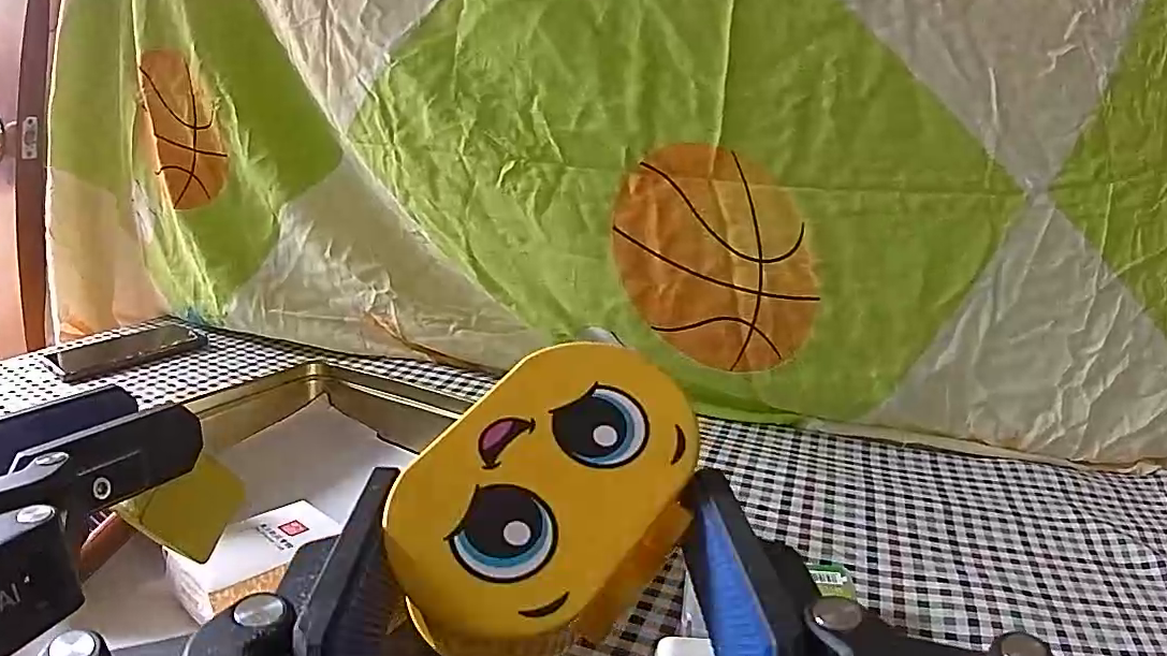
**Question:** Hey, how wide's the yellow face block?
[A] 21 millimeters [B] 41 millimeters
**Answer:** [B] 41 millimeters

**Question:** Find the depth of the yellow face block.
[A] 341 millimeters [B] 152 millimeters [C] 228 millimeters [D] 101 millimeters
**Answer:** [D] 101 millimeters

